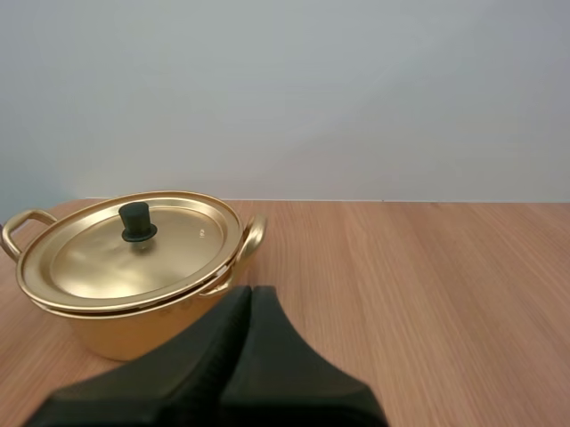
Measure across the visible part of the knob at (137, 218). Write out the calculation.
Real size: about 3.2 cm
Opposite edges: (135, 202), (141, 241)
Size in pixels = sqrt((141 - 135)^2 + (241 - 202)^2) = 39 px
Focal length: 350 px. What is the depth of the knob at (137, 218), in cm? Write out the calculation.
Depth = focal length * real size / size in pixels = 350 * 3.2 / 39 = 28.7 cm
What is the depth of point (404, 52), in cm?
40.4
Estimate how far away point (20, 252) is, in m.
0.275
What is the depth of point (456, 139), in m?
0.456
